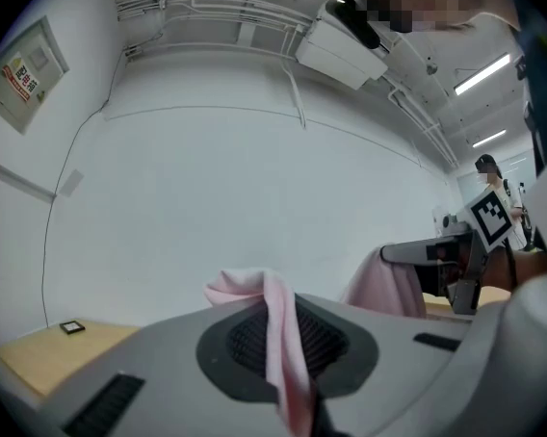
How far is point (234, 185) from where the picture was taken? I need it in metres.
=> 0.787 metres
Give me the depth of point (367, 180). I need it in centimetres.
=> 111.2 centimetres
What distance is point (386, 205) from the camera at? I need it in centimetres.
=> 113.4 centimetres
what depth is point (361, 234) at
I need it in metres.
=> 0.964 metres
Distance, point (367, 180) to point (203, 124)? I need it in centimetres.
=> 133.3 centimetres
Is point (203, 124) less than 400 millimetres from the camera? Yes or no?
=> no
